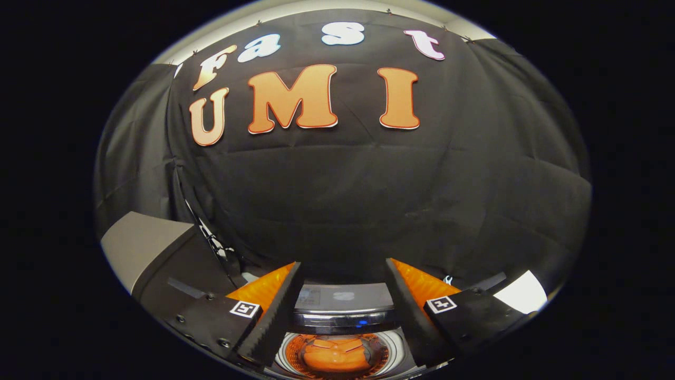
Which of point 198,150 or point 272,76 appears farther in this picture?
point 198,150

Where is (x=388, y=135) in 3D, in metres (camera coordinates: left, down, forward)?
(-0.169, -0.258, 0.584)

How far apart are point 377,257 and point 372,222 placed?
258 mm

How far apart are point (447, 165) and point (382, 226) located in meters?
0.424

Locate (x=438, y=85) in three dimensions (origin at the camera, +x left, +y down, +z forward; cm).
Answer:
(-39.6, -52.8, 47.8)

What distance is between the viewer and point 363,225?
762 millimetres

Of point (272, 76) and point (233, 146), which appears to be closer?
point (272, 76)

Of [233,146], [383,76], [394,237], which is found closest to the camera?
[383,76]

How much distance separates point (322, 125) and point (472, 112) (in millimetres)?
663

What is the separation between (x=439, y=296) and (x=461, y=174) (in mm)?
736

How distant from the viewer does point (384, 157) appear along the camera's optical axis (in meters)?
0.619

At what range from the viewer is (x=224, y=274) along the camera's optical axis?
2.766 feet

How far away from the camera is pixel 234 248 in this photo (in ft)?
3.355

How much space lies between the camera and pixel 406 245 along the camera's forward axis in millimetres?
803

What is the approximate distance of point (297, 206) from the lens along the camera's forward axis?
0.744 meters

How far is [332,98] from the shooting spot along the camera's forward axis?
53.4cm

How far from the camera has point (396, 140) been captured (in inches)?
23.17

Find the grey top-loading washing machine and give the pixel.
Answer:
(343, 350)

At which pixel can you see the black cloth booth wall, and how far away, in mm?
[343,200], 709 mm
